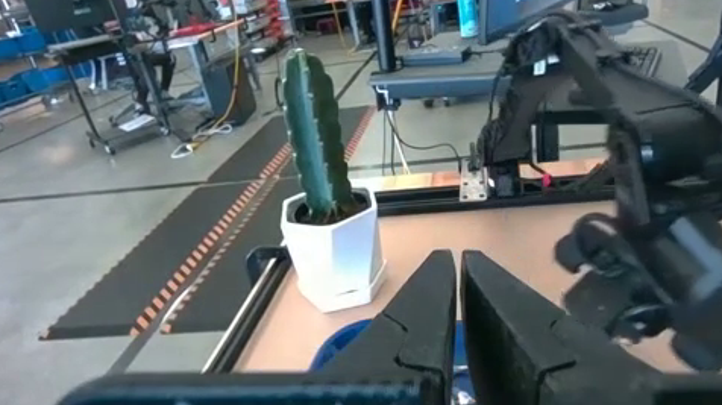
<question>How much depth separates the spot at pixel <422, 396> from the spot at pixel <85, 196>?</question>
<answer>406 cm</answer>
<question>Which has the larger depth value, the spot at pixel <234, 241> or the spot at pixel <149, 135>?</question>
<answer>the spot at pixel <149, 135></answer>
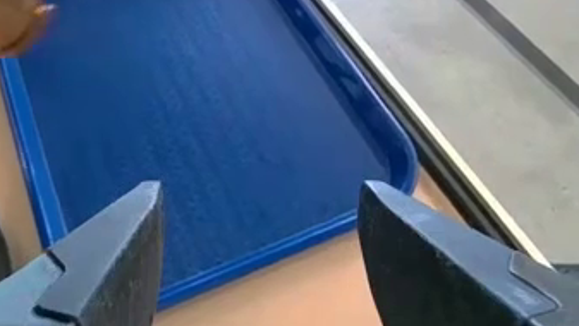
<question>Which has the larger depth value, the spot at pixel <153, 126> or the spot at pixel <383, 36>?</question>
<answer>the spot at pixel <383, 36></answer>
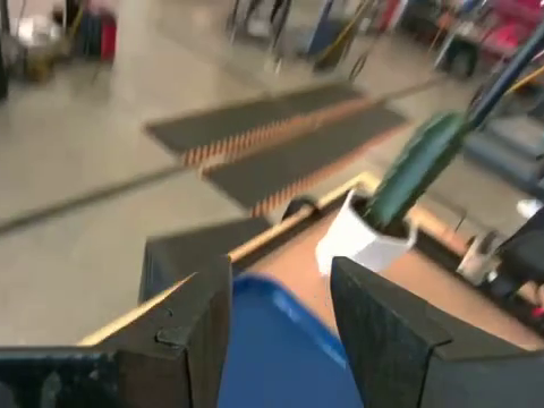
<question>Which has the larger depth value, the spot at pixel <396, 104> or the spot at pixel <193, 149>?</question>
<answer>the spot at pixel <396, 104></answer>
